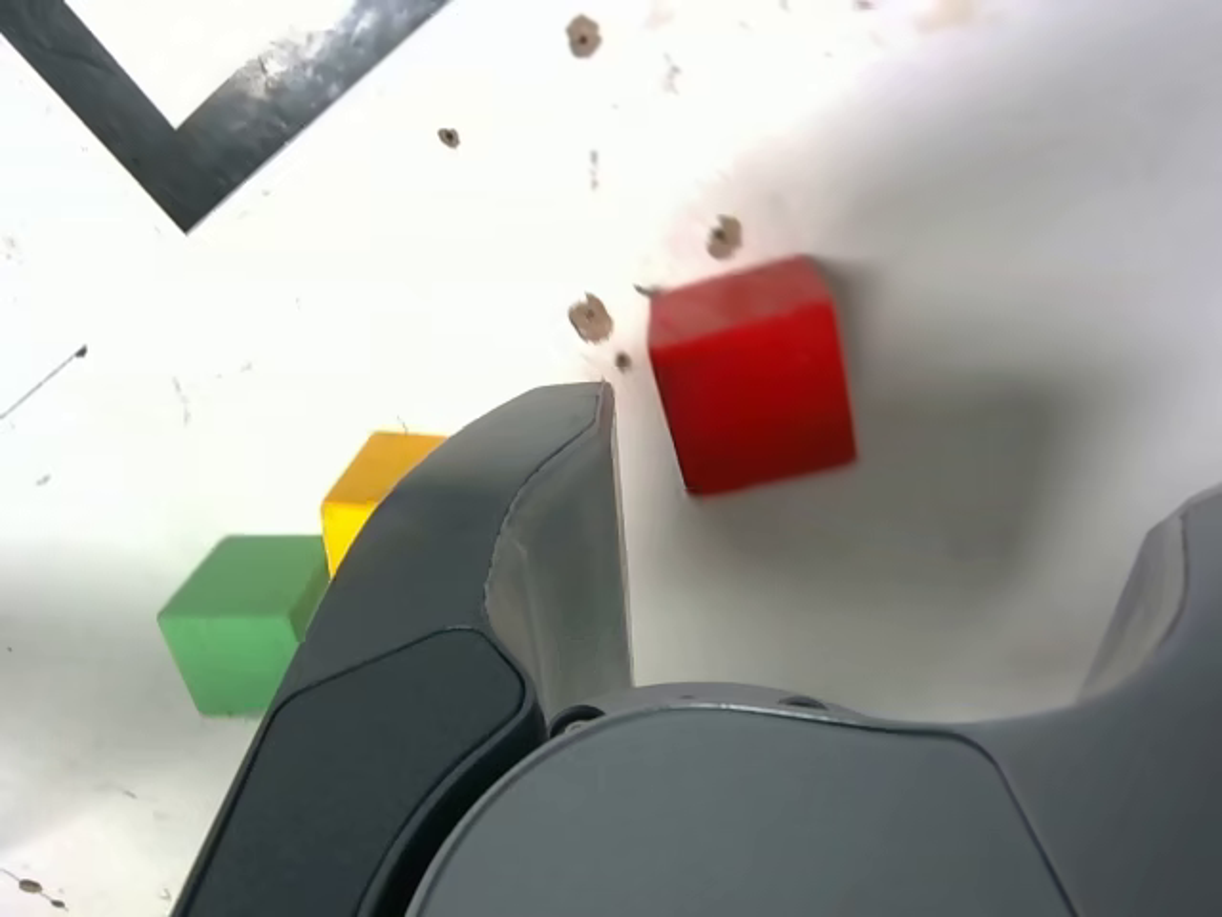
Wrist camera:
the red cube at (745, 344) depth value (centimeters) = 15.4
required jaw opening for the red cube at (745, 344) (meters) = 0.039
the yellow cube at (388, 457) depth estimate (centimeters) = 20.4
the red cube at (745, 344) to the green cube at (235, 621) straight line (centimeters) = 15.7
